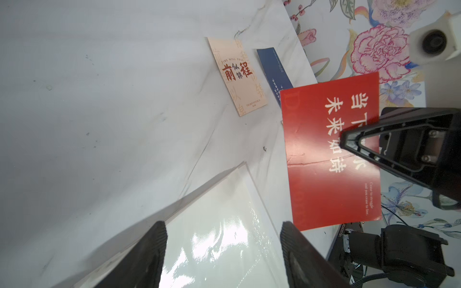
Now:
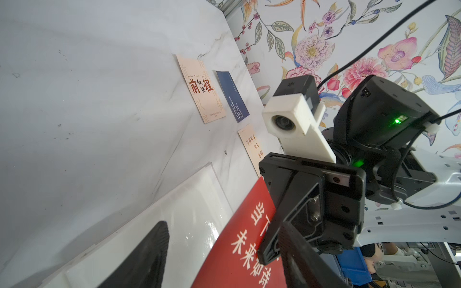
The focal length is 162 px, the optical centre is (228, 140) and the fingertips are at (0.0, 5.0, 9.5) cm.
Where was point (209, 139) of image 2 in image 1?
[245, 134]
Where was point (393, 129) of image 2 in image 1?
out of view
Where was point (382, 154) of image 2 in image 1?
out of view
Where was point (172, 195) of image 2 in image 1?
[199, 200]
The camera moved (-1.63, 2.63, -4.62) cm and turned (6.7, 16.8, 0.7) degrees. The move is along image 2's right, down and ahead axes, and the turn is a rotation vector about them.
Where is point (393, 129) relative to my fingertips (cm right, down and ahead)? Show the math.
Same point in image 1: out of view, so can't triangulate
Depth: about 15.2 cm
Right of the camera = (x - centre x) * depth / focal length = (393 - 228) * 15.2 / 162 = 15.5 cm
Down from the camera = (y - centre y) * depth / focal length = (129 - 140) * 15.2 / 162 = -1.0 cm
From the fingertips = (right, down, depth) - fingertips = (15.5, -1.0, 15.2) - (0.0, 5.0, 9.5) = (15.5, -6.0, 5.7) cm
Would the fingertips close on that exact spot? no
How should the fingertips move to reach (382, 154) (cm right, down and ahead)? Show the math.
Same point in image 1: out of view, so can't triangulate
Depth: about 17.0 cm
Right of the camera = (x - centre x) * depth / focal length = (382 - 228) * 17.0 / 162 = 16.2 cm
Down from the camera = (y - centre y) * depth / focal length = (154 - 140) * 17.0 / 162 = 1.5 cm
From the fingertips = (right, down, depth) - fingertips = (16.2, 1.5, 17.0) - (0.0, 5.0, 9.5) = (16.2, -3.5, 7.5) cm
Would the fingertips close on that exact spot? no
